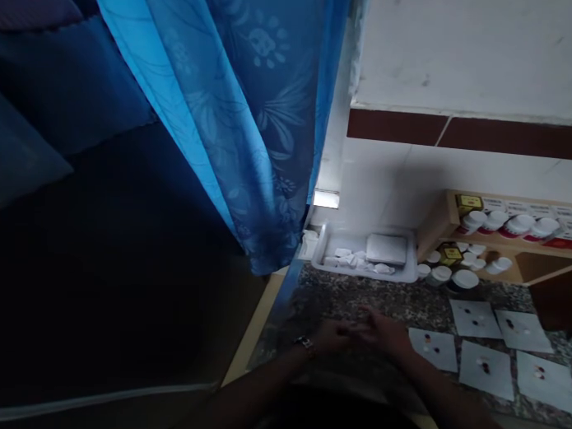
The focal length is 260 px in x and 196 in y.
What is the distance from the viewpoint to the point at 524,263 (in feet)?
2.212

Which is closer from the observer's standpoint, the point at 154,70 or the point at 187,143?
the point at 154,70

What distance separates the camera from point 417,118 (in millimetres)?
392

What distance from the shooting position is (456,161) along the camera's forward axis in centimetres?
44.2

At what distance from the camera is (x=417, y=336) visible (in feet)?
1.937

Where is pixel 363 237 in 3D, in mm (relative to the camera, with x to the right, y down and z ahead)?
(232, 90, 757)

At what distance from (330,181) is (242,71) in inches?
18.19

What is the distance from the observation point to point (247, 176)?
55.3 centimetres

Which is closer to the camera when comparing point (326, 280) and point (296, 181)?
point (296, 181)

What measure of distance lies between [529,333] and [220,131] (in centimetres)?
87.3

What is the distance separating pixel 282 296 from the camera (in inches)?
27.50

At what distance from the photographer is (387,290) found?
0.669m

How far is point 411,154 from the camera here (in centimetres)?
46.3

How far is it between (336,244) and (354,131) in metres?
0.464

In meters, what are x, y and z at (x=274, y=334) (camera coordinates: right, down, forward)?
(-0.022, 0.365, 0.647)

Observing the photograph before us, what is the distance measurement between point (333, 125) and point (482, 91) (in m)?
0.261

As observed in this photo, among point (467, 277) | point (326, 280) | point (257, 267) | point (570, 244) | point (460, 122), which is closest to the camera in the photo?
point (460, 122)

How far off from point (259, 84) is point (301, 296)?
24.67 inches

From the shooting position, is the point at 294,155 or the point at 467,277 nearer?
the point at 294,155

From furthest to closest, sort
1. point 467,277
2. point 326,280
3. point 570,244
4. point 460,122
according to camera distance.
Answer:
point 326,280 > point 467,277 > point 570,244 > point 460,122

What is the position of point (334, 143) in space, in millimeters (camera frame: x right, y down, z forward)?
(108, -210, 554)

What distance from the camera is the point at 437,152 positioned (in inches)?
17.32

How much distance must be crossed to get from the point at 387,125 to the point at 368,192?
0.784ft
